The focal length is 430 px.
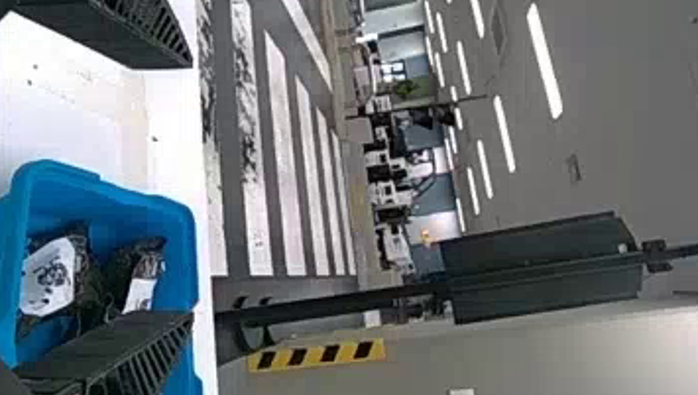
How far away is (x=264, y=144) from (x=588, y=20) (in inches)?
112.09

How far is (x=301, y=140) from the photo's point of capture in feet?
15.19

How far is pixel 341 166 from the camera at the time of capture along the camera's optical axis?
7010mm

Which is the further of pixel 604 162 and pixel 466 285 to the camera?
pixel 604 162

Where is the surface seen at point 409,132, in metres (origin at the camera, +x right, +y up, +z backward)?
(1.239, 1.329, -8.688)

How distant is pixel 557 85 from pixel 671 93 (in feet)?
6.01

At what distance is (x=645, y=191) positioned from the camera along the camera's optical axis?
304.7cm

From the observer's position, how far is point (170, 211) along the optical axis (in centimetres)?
49.8

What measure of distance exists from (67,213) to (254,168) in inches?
108.55

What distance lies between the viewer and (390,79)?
832.8cm

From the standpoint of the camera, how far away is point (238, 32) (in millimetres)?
3212

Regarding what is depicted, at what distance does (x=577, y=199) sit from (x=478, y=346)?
2.75 meters

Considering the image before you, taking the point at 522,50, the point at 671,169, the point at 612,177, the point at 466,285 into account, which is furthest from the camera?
the point at 522,50

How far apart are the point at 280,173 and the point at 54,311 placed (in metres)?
3.33

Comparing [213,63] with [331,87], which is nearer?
[213,63]

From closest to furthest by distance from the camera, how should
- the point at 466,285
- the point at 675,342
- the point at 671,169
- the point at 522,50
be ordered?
1. the point at 466,285
2. the point at 675,342
3. the point at 671,169
4. the point at 522,50

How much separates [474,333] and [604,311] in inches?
28.17

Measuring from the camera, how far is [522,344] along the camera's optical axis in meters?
2.24

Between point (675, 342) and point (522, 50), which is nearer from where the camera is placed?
point (675, 342)

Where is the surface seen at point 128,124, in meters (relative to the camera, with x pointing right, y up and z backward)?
(-0.290, 0.096, -0.557)

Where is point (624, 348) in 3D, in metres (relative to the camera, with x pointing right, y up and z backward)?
(1.379, -0.759, -2.142)

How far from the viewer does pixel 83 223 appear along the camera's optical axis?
43.4 centimetres

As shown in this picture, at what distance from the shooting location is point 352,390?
2.35 metres
